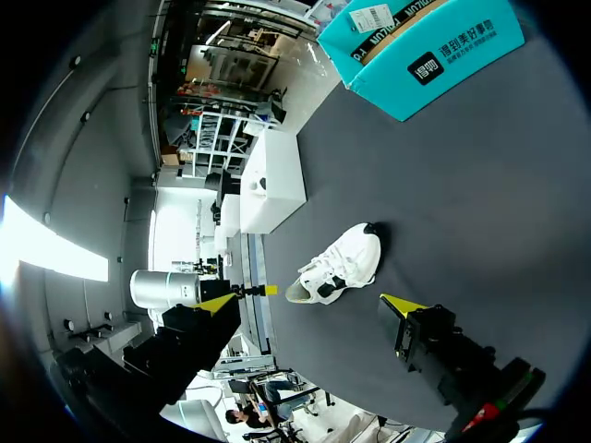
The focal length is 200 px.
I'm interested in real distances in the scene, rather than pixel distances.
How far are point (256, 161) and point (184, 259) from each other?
4.282 meters

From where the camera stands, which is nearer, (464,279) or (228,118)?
(464,279)

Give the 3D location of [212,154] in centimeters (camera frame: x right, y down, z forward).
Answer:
(-214.4, -161.3, 370.6)

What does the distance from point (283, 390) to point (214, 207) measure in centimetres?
396.3

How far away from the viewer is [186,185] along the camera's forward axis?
14.078 feet

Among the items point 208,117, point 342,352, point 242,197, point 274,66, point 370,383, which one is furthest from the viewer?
point 274,66

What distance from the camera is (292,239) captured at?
73.1 cm

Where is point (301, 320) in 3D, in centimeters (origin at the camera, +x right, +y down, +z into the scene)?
(-3.0, 34.4, 65.5)

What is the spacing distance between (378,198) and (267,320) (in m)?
0.915

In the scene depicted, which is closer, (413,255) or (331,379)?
(413,255)

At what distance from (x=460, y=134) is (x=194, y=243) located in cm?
494.9

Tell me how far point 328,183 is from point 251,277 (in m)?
0.994

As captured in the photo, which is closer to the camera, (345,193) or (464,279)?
(464,279)

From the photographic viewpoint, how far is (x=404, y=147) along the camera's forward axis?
330mm

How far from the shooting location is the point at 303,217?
661 mm

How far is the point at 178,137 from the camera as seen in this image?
2.836 m

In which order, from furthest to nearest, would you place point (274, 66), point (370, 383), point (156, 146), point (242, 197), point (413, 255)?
point (274, 66) > point (156, 146) > point (242, 197) > point (370, 383) > point (413, 255)

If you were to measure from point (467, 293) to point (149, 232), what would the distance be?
5368mm

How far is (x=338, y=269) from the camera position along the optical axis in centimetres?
37.9

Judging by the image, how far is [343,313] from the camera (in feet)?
1.528

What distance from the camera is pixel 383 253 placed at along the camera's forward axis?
14.73 inches

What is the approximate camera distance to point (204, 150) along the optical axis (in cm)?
345.5

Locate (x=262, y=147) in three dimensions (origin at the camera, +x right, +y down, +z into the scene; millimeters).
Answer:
(-191, -327, 730)
